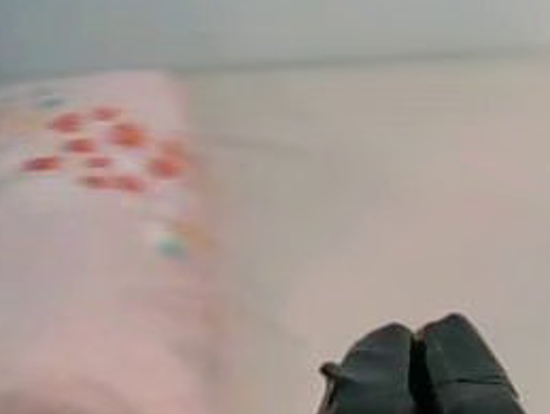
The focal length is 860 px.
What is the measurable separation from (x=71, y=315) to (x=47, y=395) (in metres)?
0.071

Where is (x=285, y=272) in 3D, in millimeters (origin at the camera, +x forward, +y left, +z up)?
(849, -11, -65)

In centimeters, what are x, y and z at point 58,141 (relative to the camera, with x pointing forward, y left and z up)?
(83.6, 20.4, 6.2)

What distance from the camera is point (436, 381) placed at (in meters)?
0.083

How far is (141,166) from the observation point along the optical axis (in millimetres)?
808

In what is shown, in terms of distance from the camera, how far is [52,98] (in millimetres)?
928

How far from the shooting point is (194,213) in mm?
806

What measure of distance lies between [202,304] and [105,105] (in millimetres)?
295

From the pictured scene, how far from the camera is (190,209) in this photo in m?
0.797

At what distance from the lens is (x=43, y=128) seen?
867 mm

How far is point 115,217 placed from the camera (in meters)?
0.746

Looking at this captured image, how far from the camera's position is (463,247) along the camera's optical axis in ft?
2.803

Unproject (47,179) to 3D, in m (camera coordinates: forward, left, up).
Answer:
(0.780, 0.200, 0.024)

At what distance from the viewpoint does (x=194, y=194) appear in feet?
2.755
